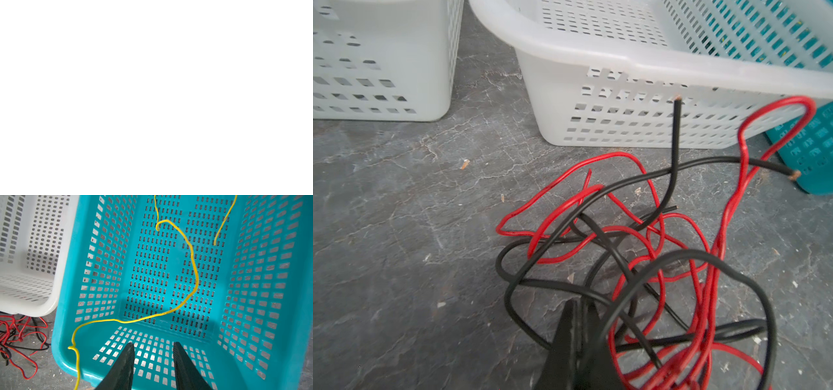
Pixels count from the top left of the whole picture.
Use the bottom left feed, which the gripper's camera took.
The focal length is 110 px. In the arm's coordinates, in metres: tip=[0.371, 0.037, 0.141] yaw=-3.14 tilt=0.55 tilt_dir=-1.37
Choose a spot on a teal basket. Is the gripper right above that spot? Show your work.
Teal basket: at (65, 316)
Where the gripper would land: (162, 320)
Offset right in the image ~ -0.114 m
Offset up in the image ~ 0.020 m
Image right, in the arm's axes = (cos(yaw), sin(yaw)) = (cos(-3.14), sin(-3.14)) = (-1.000, -0.002)
Image up, in the arm's axes = (-sin(yaw), cos(yaw)) = (0.002, -1.000)
Move = offset right * image right + offset up * image up = -0.114 * (-1.000, -0.002) + 0.020 * (0.002, -1.000) = (0.114, -0.020) m
New position = tip + move = (0.371, 0.037) + (0.114, -0.020) = (0.485, 0.017) m
Distance to move = sqrt(0.114**2 + (-0.020)**2) = 0.116 m
Lined up (within 0.02 m)? 0.116 >= 0.02, so no
